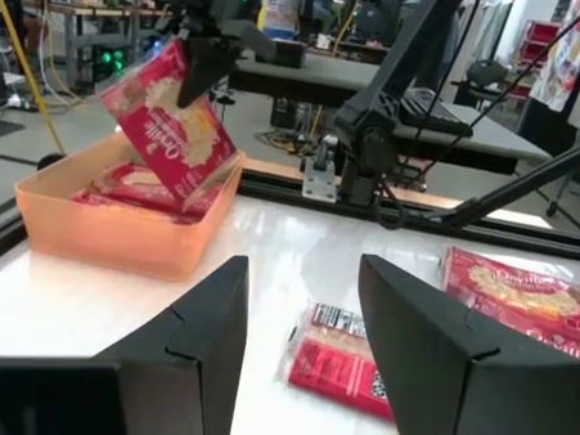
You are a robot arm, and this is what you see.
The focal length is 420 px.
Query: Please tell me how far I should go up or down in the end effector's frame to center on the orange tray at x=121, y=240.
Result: down 0.107 m
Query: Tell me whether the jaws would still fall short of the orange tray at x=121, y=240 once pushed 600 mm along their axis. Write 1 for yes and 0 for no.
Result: 0
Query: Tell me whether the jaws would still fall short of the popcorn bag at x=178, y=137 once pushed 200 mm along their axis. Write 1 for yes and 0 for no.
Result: 1
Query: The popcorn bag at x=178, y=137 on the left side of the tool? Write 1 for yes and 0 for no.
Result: 1
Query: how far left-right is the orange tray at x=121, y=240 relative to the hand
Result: left 0.147 m
